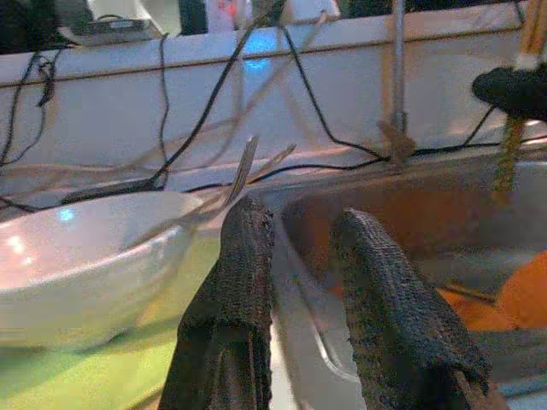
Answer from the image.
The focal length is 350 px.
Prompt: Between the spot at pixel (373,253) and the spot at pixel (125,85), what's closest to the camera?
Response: the spot at pixel (373,253)

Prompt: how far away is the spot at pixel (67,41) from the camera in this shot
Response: approx. 48.4cm

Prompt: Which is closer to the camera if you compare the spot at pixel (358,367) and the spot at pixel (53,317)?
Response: the spot at pixel (358,367)

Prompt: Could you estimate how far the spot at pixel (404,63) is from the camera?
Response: approx. 57.8cm

